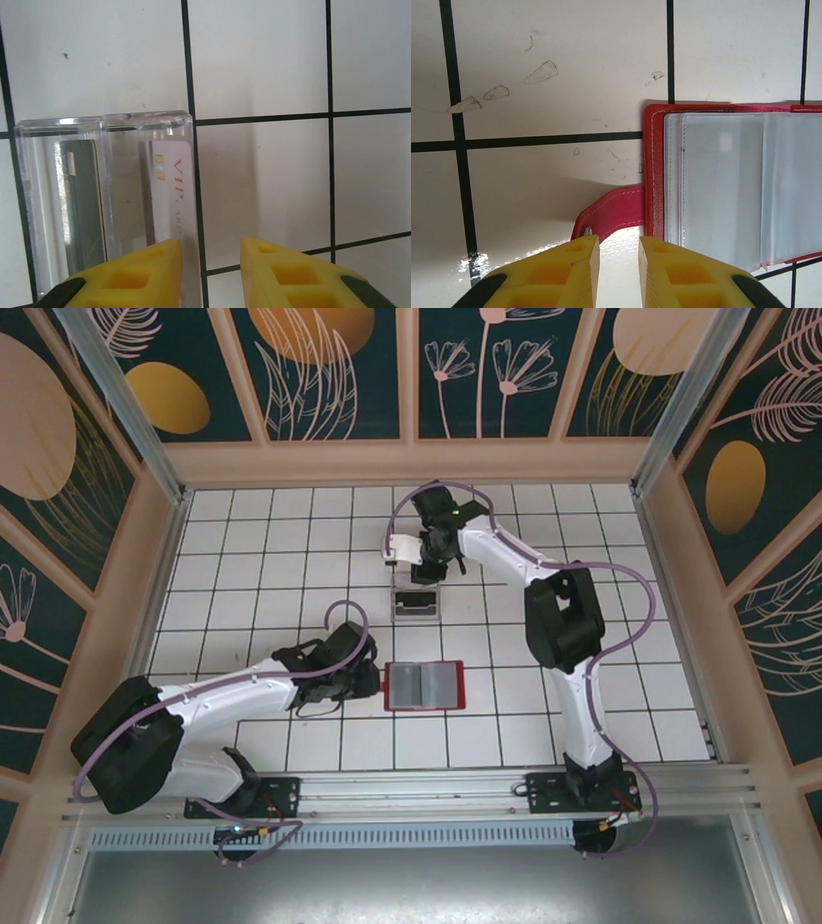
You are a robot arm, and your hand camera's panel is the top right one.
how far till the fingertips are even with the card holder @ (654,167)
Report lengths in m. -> roughly 0.04 meters
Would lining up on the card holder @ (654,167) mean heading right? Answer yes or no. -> yes
